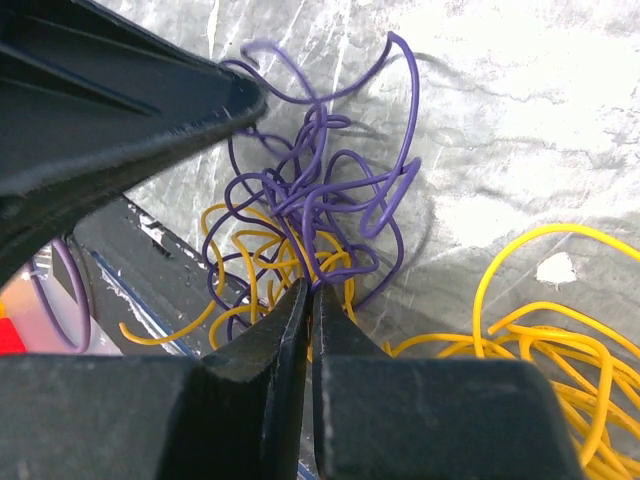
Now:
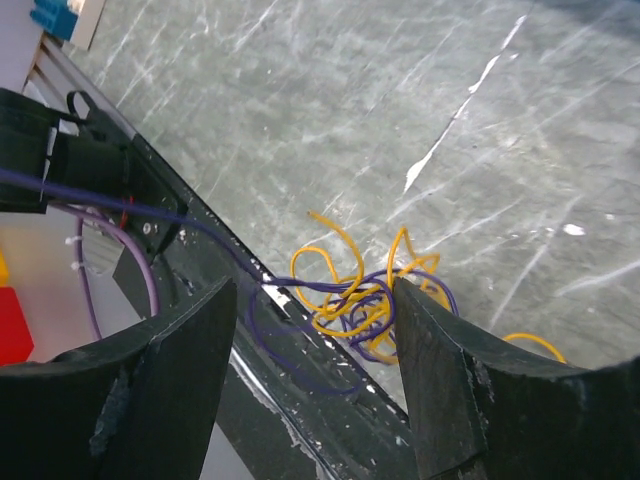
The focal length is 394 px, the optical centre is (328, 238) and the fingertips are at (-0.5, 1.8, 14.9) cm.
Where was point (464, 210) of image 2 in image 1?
[263, 42]
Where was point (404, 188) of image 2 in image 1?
[209, 51]
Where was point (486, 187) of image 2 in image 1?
[272, 1]
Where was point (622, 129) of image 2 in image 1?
out of view
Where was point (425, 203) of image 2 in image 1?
[230, 57]
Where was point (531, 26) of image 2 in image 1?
out of view
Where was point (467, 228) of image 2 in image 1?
[270, 63]
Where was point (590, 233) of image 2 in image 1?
out of view
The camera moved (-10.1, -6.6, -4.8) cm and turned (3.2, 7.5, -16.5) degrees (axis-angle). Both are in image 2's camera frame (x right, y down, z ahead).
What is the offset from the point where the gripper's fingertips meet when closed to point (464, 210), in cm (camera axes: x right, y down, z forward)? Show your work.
Match in image 1: (263, 42)
Lens distortion: small
Without the rotation = (263, 42) rotated by (-3.2, -7.5, 16.5) degrees = (268, 47)
Disparity in x = 268 - 464 = -196 px
Pixels from centre = 268 - 328 = -60 px
Depth = (focal length * move right - pixels from centre * move ahead) / disparity = (394 * (-10.1) - (-60) * (-4.8)) / (-196) = (-3979.4 - 288) / (-196) = -4267.4 / (-196) = 21.8 cm
Right of the camera = (x - centre x) * depth / focal length = (464 - 328) * 21.8 / 394 = 7.5 cm
Down from the camera = (y - centre y) * depth / focal length = (210 - 238) * 21.8 / 394 = -1.5 cm
From the fingertips = (right, down, depth) - fingertips = (7.5, -1.5, 21.8) - (-0.5, 1.8, 14.9) = (8.0, -3.3, 6.9) cm
Between the fingers? no
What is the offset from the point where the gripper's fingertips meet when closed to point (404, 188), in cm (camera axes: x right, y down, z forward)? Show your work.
Match in image 1: (209, 51)
Lens distortion: small
Without the rotation = (209, 51) rotated by (-3.2, -7.5, 16.5) degrees = (212, 37)
Disparity in x = 212 - 404 = -192 px
Pixels from centre = 212 - 328 = -116 px
Depth = (focal length * move right - pixels from centre * move ahead) / disparity = (394 * (-10.1) - (-116) * (-4.8)) / (-192) = (-3979.4 - 556.8) / (-192) = -4536.2 / (-192) = 23.6 cm
Right of the camera = (x - centre x) * depth / focal length = (404 - 328) * 23.6 / 394 = 4.6 cm
Down from the camera = (y - centre y) * depth / focal length = (188 - 238) * 23.6 / 394 = -3.0 cm
From the fingertips = (right, down, depth) - fingertips = (4.6, -3.0, 23.6) - (-0.5, 1.8, 14.9) = (5.1, -4.8, 8.7) cm
Between the fingers? no
